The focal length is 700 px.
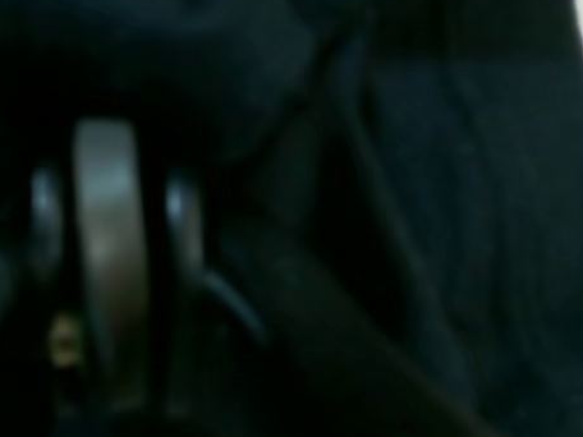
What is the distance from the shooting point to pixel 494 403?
0.459 feet

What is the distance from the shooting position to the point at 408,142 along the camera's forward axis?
5.24 inches

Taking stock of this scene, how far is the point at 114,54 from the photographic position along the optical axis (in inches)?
4.08

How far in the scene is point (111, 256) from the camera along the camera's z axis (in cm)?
8.9

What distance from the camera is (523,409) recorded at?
0.463 feet

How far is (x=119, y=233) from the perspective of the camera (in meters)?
0.09
